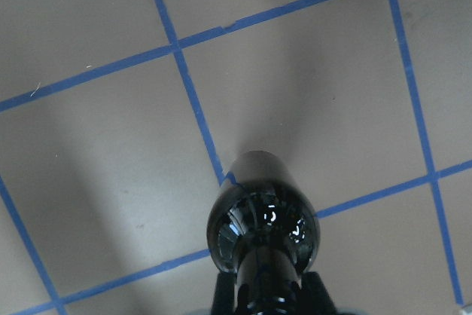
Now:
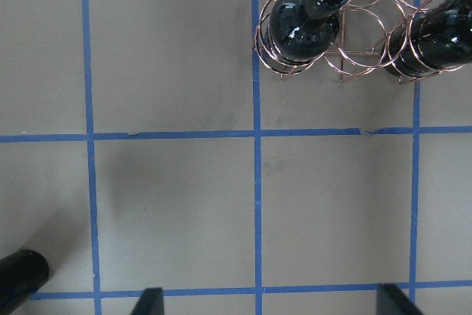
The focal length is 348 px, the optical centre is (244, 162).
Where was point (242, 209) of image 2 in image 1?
[390, 83]
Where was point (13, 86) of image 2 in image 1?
[54, 8]
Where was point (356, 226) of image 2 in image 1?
out of view
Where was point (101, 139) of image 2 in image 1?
[190, 44]
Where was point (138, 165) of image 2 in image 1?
[246, 65]
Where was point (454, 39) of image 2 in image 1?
out of view
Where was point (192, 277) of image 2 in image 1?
[349, 186]
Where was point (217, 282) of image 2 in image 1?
[380, 183]
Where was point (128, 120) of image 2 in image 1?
[217, 9]
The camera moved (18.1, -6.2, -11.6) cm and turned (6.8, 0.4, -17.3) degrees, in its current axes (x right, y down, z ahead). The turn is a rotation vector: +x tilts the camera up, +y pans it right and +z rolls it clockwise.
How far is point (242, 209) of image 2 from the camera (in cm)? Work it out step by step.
Match in image 1: (390, 83)
Lens distortion: small
With the camera's turn undone = (390, 83) rotated by (-6.8, -0.4, 17.3) degrees = (396, 171)
Parallax in x = 396 - 242 = 154 px
Pixels from centre = 396 - 244 = 152 px
Depth = (focal length × move right - pixels from centre × move ahead) / parallax = (348 × 18.1 - 152 × (-11.6)) / 154 = (6298.8 - (-1763.2)) / 154 = 8062 / 154 = 52.4 cm
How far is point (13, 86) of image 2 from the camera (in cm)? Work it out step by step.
Match in image 1: (54, 8)
Lens distortion: small
With the camera's turn undone = (54, 8) rotated by (-6.8, -0.4, 17.3) degrees = (107, 8)
Parallax in x = 107 - 13 = 94 px
Pixels from centre = 107 - 244 = -137 px
Depth = (focal length × move right - pixels from centre × move ahead) / parallax = (348 × 18.1 - (-137) × (-11.6)) / 94 = (6298.8 - 1589.2) / 94 = 4709.6 / 94 = 50.1 cm
